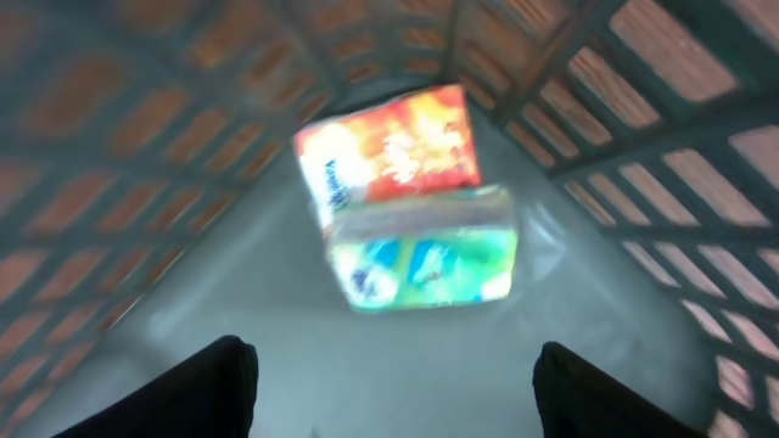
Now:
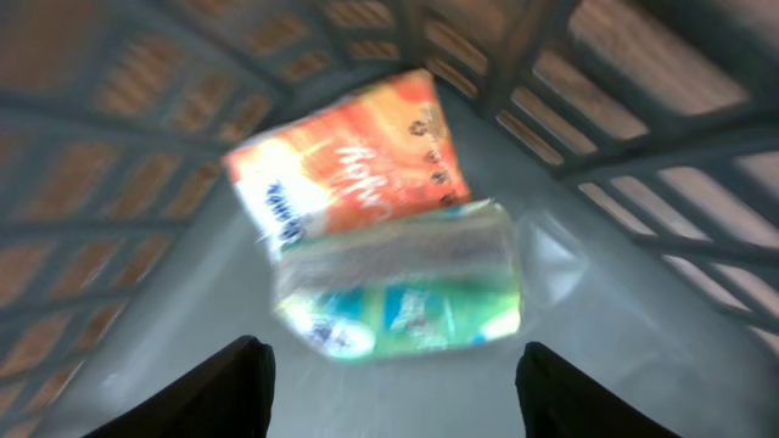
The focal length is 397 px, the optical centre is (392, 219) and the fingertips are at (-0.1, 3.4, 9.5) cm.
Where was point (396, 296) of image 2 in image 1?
[422, 250]
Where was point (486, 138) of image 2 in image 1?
[496, 142]
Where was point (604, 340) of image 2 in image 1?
[572, 311]
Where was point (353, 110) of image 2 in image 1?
[401, 108]
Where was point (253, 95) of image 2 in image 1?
[323, 90]
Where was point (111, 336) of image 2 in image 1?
[167, 277]
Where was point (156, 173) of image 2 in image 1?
[245, 139]
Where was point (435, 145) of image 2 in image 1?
[460, 141]
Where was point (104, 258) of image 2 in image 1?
[187, 206]
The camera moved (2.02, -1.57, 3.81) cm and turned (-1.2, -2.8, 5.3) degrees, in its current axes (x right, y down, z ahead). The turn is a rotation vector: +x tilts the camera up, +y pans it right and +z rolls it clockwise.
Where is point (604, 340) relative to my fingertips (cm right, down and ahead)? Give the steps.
Match in image 1: (572, 311)
Lens distortion: small
With the camera's turn undone = (572, 311) rotated by (1.2, 2.8, -5.3) degrees = (603, 286)
Disparity in y = 286 - 340 = -54 px
Pixels from centre = 286 - 219 = 67 px
Depth = (focal length * move down - pixels from centre * move ahead) / disparity = (397 * (-1.57) - 67 * 3.81) / (-54) = (-623.29 - 255.27) / (-54) = -878.56 / (-54) = 16.3 cm
Right of the camera = (x - centre x) * depth / focal length = (604 - 392) * 16.3 / 397 = 8.7 cm
Down from the camera = (y - centre y) * depth / focal length = (340 - 219) * 16.3 / 397 = 5.0 cm
Offset = (right, down, depth) - fingertips = (8.7, 5.0, 16.3) - (-0.1, 3.4, 9.5) = (8.8, 1.6, 6.8) cm
Between the fingers? no
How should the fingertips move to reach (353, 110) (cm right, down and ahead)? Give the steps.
Match in image 1: (401, 108)
Lens distortion: small
With the camera's turn undone = (401, 108) rotated by (1.2, 2.8, -5.3) degrees = (410, 98)
Disparity in x = 410 - 353 = 57 px
Pixels from centre = 410 - 392 = 18 px
Depth = (focal length * move right - pixels from centre * move ahead) / disparity = (397 * 2.02 - 18 * 3.81) / 57 = (801.94 - 68.58) / 57 = 733.36 / 57 = 12.9 cm
Right of the camera = (x - centre x) * depth / focal length = (353 - 392) * 12.9 / 397 = -1.3 cm
Down from the camera = (y - centre y) * depth / focal length = (110 - 219) * 12.9 / 397 = -3.5 cm
Offset = (right, down, depth) - fingertips = (-1.3, -3.5, 12.9) - (-0.1, 3.4, 9.5) = (-1.2, -6.9, 3.4) cm
Between the fingers? no
